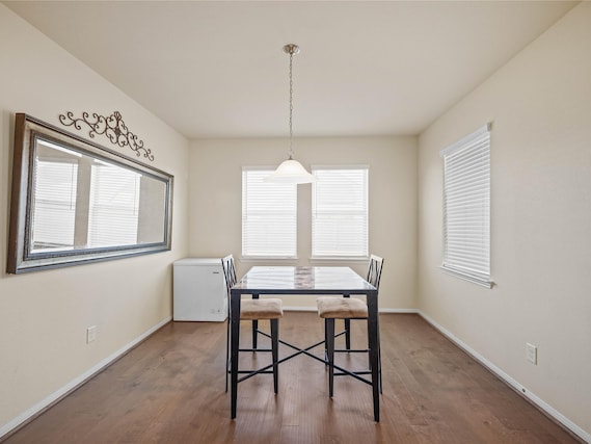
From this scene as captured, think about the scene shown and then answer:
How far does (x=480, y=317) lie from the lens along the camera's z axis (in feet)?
9.81

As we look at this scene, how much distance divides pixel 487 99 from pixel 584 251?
1.62 m

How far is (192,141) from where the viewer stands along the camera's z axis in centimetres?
480

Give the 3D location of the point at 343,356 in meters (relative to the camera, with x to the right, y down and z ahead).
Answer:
(0.47, 1.32, 3.08)

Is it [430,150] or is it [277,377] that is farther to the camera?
[430,150]

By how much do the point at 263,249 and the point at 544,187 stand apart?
342cm

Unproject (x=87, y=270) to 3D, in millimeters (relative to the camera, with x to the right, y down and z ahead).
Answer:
(-1737, 408, 2584)

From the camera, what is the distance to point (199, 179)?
4782 mm

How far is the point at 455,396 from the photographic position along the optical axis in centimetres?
238

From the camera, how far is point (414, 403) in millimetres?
2283

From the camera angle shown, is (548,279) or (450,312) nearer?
(548,279)

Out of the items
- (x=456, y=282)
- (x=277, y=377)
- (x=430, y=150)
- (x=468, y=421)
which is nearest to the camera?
(x=468, y=421)

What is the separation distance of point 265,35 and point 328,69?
68 centimetres

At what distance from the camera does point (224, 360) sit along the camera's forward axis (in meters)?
2.97

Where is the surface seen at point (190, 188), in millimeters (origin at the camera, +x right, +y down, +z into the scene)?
(-1621, -512, 4796)

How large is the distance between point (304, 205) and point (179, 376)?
280 cm

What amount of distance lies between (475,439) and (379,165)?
3477 mm

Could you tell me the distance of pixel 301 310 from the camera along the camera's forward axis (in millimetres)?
4662

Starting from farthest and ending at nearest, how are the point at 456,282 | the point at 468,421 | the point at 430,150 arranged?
the point at 430,150, the point at 456,282, the point at 468,421

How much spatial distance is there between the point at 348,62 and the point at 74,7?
1.92m

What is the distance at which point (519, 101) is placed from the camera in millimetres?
2442

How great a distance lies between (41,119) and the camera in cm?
214

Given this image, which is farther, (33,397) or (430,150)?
(430,150)
